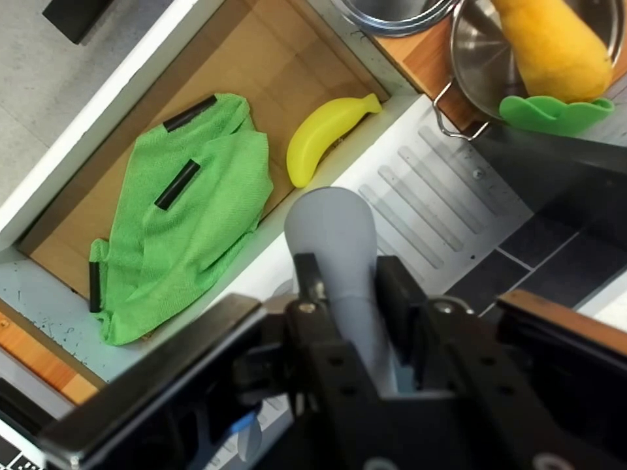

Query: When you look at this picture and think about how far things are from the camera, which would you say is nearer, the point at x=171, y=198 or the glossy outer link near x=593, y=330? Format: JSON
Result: {"estimate": "glossy outer link near x=593, y=330"}
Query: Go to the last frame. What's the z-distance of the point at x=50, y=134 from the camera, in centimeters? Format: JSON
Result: {"estimate_cm": 85.5}
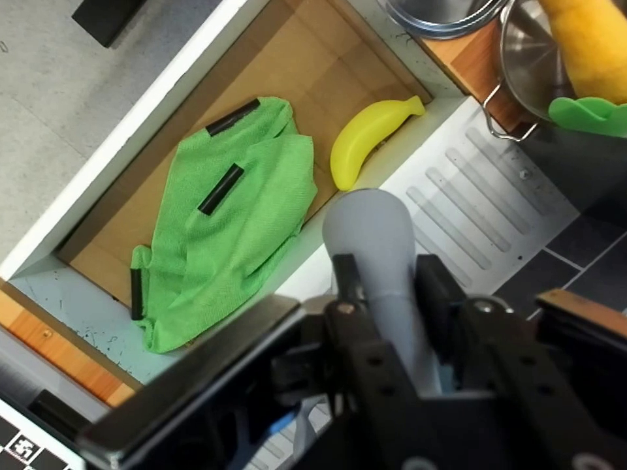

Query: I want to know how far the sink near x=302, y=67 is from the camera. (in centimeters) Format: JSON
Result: {"estimate_cm": 40.3}
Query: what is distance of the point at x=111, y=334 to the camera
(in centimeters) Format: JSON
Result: {"estimate_cm": 41.0}
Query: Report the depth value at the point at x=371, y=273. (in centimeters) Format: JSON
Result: {"estimate_cm": 16.4}
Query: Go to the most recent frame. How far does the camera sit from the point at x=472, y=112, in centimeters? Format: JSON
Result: {"estimate_cm": 32.5}
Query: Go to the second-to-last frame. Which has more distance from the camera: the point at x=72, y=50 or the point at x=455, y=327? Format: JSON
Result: {"estimate": "point at x=72, y=50"}
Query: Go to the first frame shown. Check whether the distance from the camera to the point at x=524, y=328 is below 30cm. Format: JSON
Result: {"estimate": true}
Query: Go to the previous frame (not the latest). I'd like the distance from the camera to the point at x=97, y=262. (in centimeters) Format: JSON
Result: {"estimate_cm": 42.8}
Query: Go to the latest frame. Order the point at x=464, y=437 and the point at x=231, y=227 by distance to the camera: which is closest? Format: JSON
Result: {"estimate": "point at x=464, y=437"}
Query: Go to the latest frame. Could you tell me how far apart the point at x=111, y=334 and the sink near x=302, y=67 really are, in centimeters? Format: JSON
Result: {"estimate_cm": 28.0}
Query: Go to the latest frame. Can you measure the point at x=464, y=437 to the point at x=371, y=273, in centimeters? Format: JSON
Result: {"estimate_cm": 8.2}
